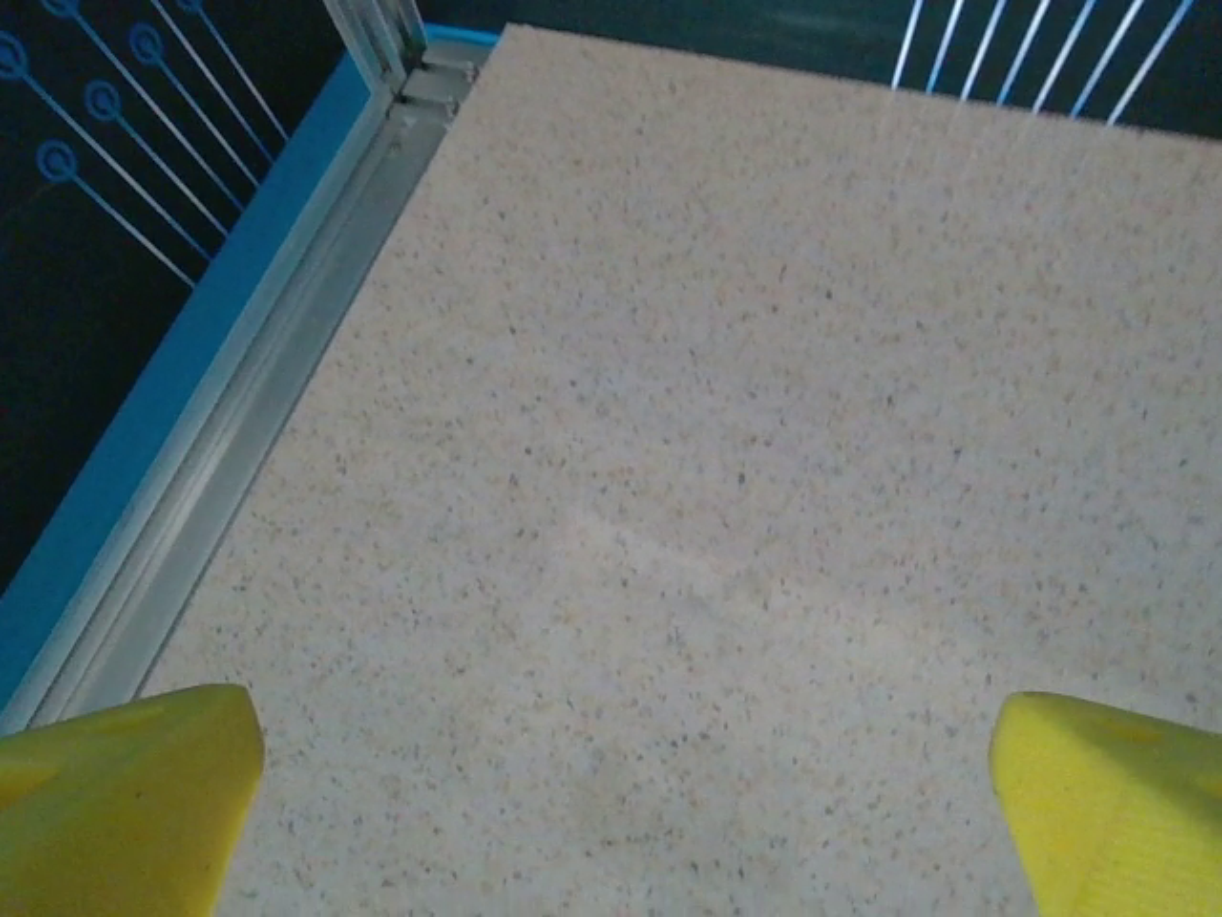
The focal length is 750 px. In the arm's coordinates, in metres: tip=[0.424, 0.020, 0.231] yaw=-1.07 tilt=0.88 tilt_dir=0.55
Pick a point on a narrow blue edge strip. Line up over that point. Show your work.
Narrow blue edge strip: pixel (100, 495)
Going straight down, the gripper lands at: (659, 765)
Error right in the image ≈ -0.289 m
Error up in the image ≈ 0.128 m
Image right, in the arm's axes = (cos(yaw), sin(yaw)) = (cos(-1.07), sin(-1.07)) = (0.480, -0.877)
Image up, in the arm's axes = (-sin(yaw), cos(yaw)) = (0.877, 0.480)
Move = error right × image right + error up × image up = -0.289 × (0.480, -0.877) + 0.128 × (0.877, 0.480) = (-0.026, 0.315) m
Target = tip + move = (0.424, 0.020) + (-0.026, 0.315) = (0.398, 0.335) m
Distance to move = √((-0.026)² + 0.315²) = 0.316 m
Lined up already (within 0.02 m)? 0.316 ≥ 0.02, so no
